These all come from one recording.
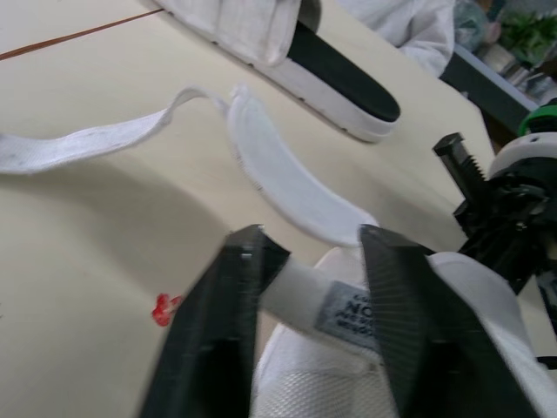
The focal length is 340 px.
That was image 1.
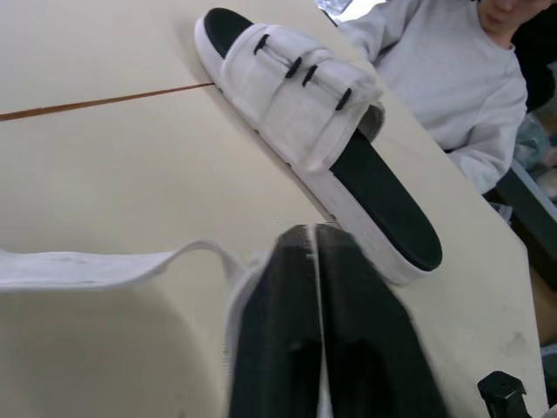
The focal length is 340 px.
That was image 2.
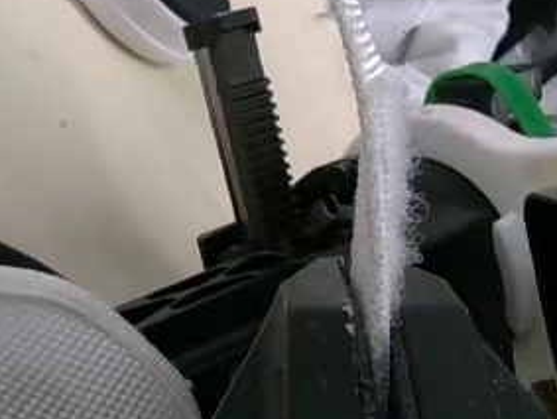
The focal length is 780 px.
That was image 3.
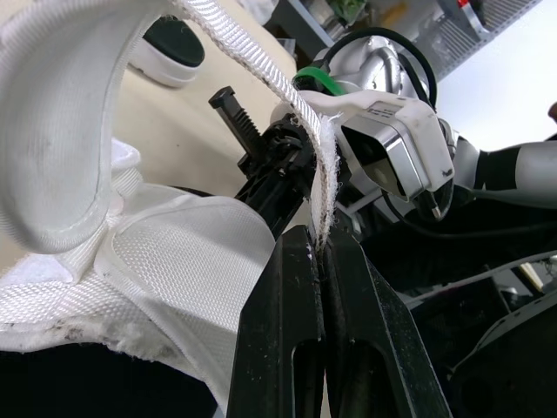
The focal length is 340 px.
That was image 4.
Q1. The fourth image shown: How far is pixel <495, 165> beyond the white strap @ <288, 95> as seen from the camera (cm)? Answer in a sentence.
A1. How much farther pixel <495, 165> is than the white strap @ <288, 95> from the camera: 25.4 centimeters.

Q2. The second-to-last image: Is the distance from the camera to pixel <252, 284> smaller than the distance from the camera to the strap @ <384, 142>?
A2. no

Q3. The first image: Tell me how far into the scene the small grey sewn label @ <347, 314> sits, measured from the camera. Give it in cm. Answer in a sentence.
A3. From where the picture was taken, the small grey sewn label @ <347, 314> is about 9.4 centimeters away.

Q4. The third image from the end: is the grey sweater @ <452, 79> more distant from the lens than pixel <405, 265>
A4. yes

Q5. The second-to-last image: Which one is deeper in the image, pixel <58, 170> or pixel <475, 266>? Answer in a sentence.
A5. Of pixel <475, 266> and pixel <58, 170>, the one sitting further away is pixel <58, 170>.

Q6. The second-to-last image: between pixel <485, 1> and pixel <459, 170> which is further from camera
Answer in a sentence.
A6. For pixel <485, 1> versus pixel <459, 170>, the deeper object is pixel <485, 1>.

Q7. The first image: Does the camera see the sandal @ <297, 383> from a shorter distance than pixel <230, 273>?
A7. no

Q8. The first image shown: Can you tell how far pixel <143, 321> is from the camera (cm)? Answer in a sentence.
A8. Pixel <143, 321> is at a depth of 11.5 centimeters.

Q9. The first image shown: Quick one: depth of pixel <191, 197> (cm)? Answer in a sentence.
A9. Pixel <191, 197> sits 15.9 centimeters from the camera.

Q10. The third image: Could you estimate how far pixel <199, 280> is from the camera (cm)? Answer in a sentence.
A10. The camera sees pixel <199, 280> at a depth of 15.3 centimeters.

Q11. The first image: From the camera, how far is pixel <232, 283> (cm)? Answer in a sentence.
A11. The range from the camera to pixel <232, 283> is 7.0 centimeters.

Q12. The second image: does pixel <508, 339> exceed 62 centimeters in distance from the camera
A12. no

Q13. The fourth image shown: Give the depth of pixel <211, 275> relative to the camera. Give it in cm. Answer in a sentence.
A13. The distance between the camera and pixel <211, 275> comes out to 11.2 centimeters.

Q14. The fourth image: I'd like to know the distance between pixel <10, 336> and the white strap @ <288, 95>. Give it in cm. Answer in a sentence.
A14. The distance from pixel <10, 336> to the white strap @ <288, 95> is 9.8 centimeters.

